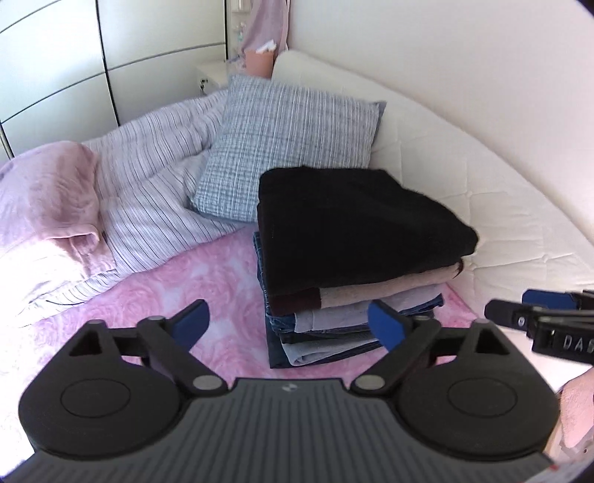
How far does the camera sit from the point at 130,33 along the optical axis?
45.70 inches

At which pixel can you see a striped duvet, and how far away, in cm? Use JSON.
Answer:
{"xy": [156, 178], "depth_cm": 62.5}

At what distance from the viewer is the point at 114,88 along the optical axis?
1.352 m

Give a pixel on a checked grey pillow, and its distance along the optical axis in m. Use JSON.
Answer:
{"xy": [293, 136], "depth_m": 0.574}

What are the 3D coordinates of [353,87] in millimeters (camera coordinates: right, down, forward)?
(189, -454, 717)

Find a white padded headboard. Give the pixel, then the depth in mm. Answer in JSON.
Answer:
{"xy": [482, 178], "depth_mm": 462}

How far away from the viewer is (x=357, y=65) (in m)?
0.809

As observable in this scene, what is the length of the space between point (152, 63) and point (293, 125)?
1.528m

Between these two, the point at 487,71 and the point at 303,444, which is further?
the point at 487,71

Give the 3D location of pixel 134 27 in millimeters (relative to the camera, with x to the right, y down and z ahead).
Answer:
(-976, -1348, 1153)

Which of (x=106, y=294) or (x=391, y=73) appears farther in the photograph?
(x=391, y=73)

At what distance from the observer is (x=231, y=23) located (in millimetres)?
1396

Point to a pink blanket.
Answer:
(47, 197)

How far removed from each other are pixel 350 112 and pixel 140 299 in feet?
2.151

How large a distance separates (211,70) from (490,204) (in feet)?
4.811

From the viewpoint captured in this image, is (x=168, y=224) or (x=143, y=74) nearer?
(x=168, y=224)

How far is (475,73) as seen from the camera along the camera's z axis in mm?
479

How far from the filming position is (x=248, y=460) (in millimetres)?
39

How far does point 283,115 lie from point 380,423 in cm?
61.9

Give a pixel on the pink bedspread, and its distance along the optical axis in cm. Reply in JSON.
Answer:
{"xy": [186, 289], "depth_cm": 57.1}

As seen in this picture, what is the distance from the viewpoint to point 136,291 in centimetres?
55.7

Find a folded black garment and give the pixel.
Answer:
(356, 226)

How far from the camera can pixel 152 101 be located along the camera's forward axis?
5.157ft
